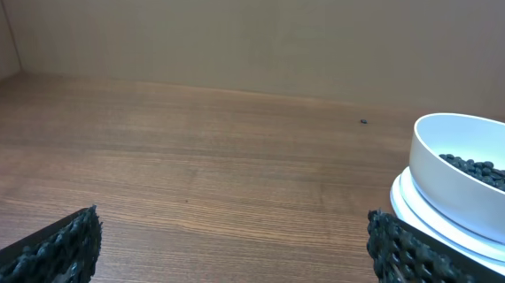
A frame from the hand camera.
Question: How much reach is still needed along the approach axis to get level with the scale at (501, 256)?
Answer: The scale at (501, 256) is 11 centimeters ahead.

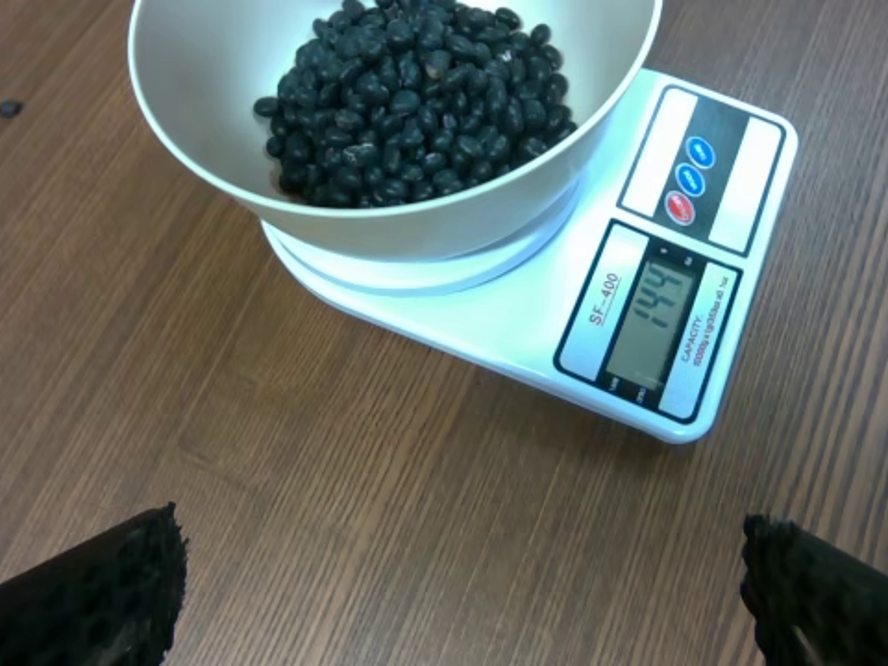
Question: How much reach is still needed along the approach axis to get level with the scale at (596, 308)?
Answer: The scale at (596, 308) is 14 centimeters ahead.

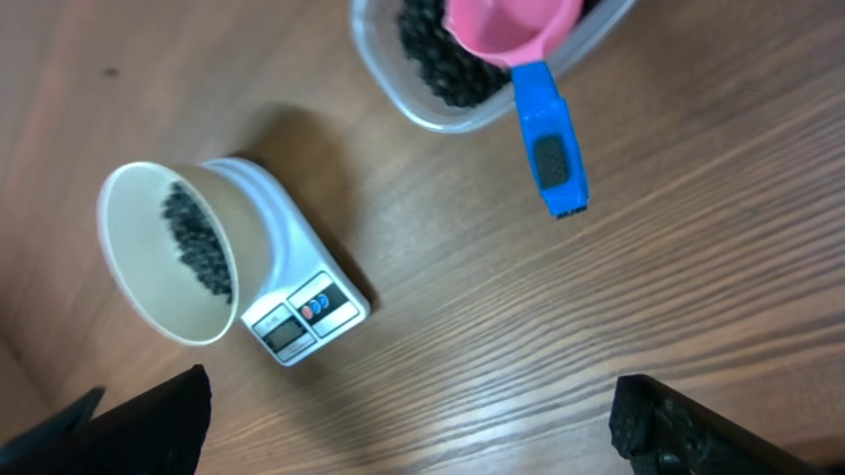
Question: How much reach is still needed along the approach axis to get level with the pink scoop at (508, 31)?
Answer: The pink scoop at (508, 31) is 21 centimeters ahead.

